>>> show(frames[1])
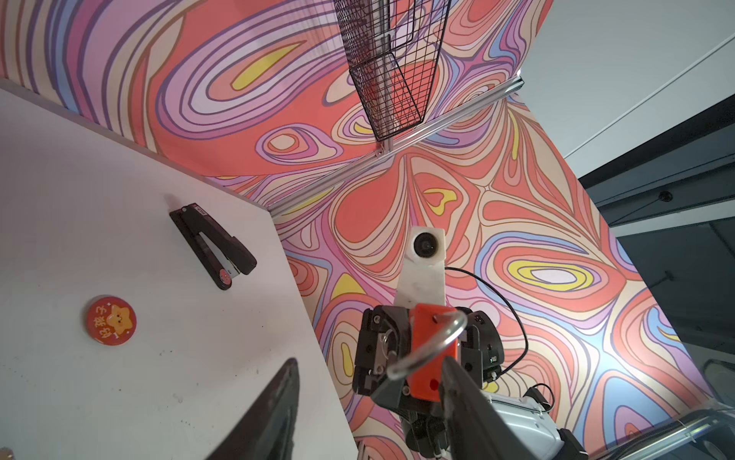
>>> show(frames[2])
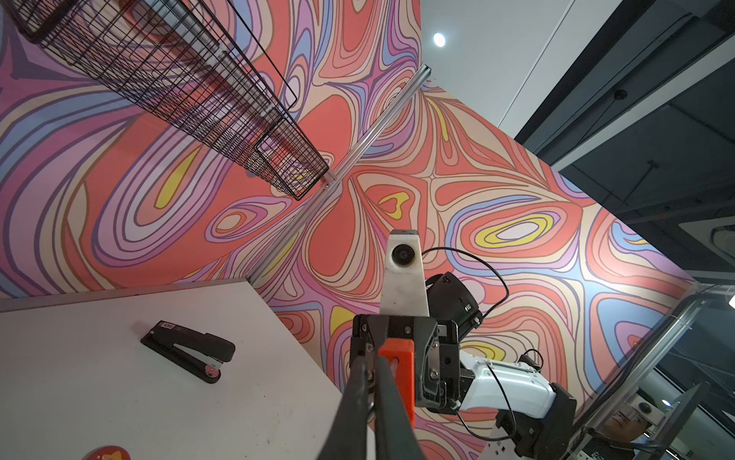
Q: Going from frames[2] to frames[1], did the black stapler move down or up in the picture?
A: up
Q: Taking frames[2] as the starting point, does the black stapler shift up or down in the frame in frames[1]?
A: up
